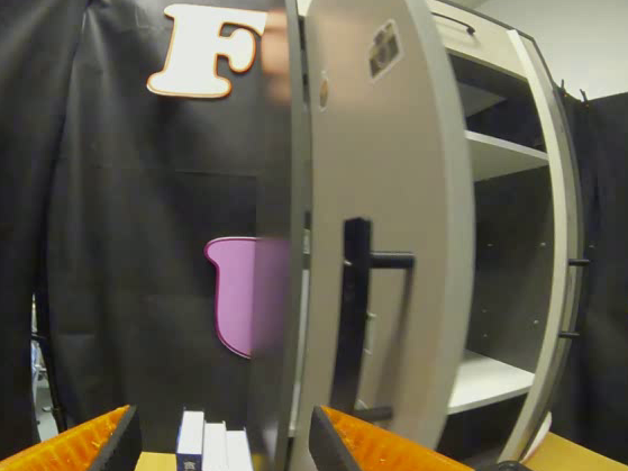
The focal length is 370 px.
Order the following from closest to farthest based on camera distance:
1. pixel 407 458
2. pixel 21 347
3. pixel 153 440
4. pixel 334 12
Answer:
1. pixel 407 458
2. pixel 334 12
3. pixel 21 347
4. pixel 153 440

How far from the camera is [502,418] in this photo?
0.589 m

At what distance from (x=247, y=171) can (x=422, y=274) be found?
2.005 feet

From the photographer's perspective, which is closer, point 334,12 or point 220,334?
point 334,12

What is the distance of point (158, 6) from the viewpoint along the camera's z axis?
0.652m

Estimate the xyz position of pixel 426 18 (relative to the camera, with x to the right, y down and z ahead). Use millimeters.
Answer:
(72, -136, 160)

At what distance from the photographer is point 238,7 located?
0.710 metres

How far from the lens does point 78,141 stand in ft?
1.929

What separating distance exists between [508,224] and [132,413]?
2.489 ft

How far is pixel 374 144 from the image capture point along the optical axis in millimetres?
232

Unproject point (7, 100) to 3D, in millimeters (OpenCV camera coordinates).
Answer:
(-475, -270, 385)

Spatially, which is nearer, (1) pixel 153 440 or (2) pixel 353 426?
(2) pixel 353 426

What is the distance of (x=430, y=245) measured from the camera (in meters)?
0.166

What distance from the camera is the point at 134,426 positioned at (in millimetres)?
111

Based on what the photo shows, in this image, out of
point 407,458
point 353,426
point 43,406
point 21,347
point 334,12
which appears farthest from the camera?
point 43,406

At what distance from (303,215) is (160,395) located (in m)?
0.590

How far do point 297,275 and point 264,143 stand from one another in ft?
1.015

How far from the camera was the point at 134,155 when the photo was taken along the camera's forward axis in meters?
0.653

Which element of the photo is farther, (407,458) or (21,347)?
(21,347)

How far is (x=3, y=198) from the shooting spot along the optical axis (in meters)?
0.410

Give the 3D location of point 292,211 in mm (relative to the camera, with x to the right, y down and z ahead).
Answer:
(-23, -30, 395)

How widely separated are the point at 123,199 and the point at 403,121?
0.627 meters

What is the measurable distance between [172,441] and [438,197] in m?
0.840
